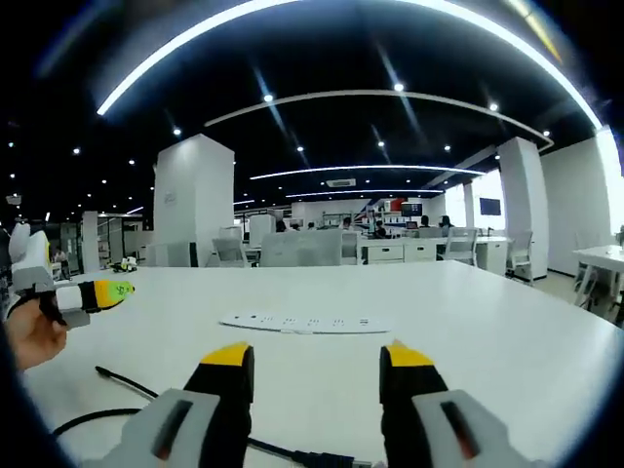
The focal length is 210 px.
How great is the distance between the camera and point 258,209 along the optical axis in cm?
512.6

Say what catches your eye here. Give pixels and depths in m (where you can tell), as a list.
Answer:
- white column (193,200): 2.465 m
- black charging cable (124,411)
- white bench (507,351)
- white power strip (304,323): 0.337 m

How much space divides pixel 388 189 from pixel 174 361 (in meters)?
5.327

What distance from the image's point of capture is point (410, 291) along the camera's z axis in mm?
467

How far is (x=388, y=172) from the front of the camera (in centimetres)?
477.6

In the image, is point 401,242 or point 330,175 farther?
point 330,175

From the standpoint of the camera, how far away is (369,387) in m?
0.168

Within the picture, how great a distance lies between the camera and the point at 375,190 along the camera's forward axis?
4.841m

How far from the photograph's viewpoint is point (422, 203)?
496.7 centimetres

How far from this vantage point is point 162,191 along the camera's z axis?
2.538 m

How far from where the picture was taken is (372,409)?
0.137 meters

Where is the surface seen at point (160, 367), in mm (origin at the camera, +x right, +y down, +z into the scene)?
(-198, 152, 175)

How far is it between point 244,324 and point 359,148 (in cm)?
447.1

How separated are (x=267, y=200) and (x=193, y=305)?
490.8cm

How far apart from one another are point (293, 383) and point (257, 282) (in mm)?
517

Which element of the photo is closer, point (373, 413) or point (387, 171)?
point (373, 413)

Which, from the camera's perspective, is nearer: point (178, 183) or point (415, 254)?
point (415, 254)

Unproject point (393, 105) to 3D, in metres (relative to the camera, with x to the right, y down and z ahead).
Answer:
(1.244, -2.253, 2.480)
